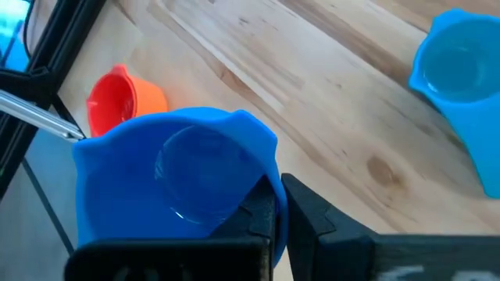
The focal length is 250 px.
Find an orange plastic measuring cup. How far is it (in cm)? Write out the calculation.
Position in the image: (126, 97)
Edges: (88, 108), (152, 84)
Apparent size = sqrt((152 - 88)^2 + (108 - 84)^2) = 68 px
True size ≈ 8.3 cm
Depth = focal length * true size / apparent size = 250 * 8.3 / 68 = 30.5 cm
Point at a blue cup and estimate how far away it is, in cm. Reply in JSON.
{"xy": [455, 71], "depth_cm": 19.0}
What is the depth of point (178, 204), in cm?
12.9
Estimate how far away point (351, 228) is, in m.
0.062
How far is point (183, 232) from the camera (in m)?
0.123
